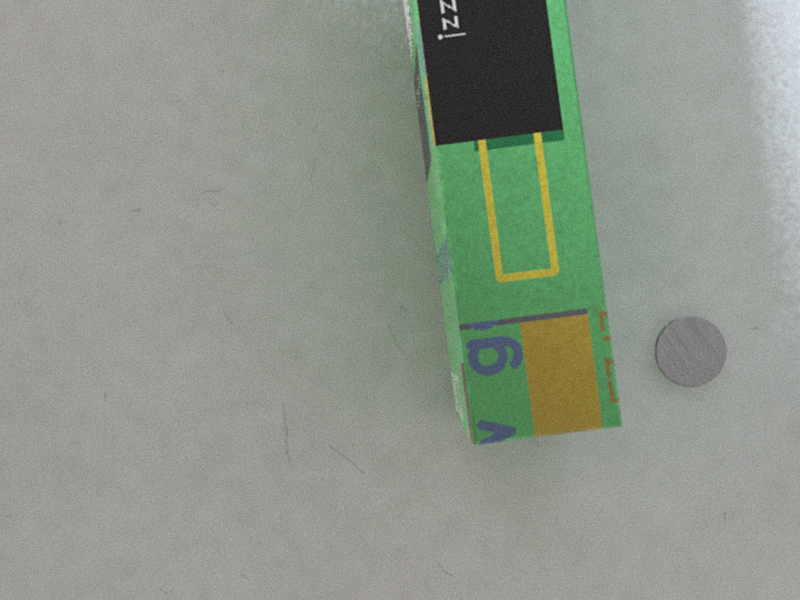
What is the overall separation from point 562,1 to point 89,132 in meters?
0.164

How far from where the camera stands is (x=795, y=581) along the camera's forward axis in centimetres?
35.0

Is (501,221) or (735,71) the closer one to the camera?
(501,221)

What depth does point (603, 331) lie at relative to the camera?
0.269 metres

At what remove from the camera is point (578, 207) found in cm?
27.0

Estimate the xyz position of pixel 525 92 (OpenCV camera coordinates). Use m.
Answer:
(0.031, -0.051, 0.271)

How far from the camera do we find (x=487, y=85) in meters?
0.271

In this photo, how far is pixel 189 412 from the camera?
35.2 centimetres

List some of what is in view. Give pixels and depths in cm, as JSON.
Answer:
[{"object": "coin", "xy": [690, 351], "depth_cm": 35.0}]

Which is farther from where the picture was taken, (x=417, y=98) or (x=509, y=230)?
(x=417, y=98)

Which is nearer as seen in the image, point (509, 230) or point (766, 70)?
point (509, 230)

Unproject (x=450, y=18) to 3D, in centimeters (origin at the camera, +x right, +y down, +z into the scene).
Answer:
(1.3, -7.0, 27.1)

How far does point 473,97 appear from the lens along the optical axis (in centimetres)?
27.1

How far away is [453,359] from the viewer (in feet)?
1.061

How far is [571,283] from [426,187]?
0.096 metres

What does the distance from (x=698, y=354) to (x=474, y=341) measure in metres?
0.112

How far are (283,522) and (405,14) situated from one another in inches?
6.59

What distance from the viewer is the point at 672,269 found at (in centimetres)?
35.3
